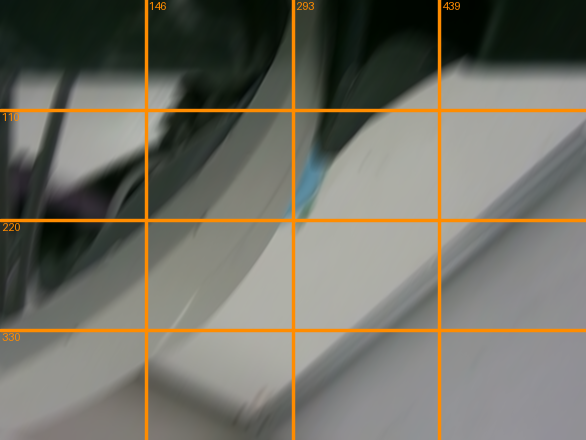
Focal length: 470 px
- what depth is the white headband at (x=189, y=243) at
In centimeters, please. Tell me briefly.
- 7.2 centimetres, roughly.
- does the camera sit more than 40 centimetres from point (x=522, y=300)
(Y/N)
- Y
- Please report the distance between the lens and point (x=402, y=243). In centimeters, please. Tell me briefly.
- Around 75.5 centimetres.
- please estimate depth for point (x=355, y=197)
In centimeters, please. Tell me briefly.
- Approximately 70.9 centimetres.
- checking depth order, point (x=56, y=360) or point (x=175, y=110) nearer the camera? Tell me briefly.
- Should be point (x=56, y=360).
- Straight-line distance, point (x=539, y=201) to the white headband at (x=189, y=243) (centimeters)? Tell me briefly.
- About 78.6 centimetres.
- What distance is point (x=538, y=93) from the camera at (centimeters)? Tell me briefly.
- About 64.1 centimetres.
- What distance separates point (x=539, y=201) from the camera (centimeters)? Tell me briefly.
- Depth: 74.5 centimetres.
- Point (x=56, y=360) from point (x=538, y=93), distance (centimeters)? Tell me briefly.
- 70.9 centimetres
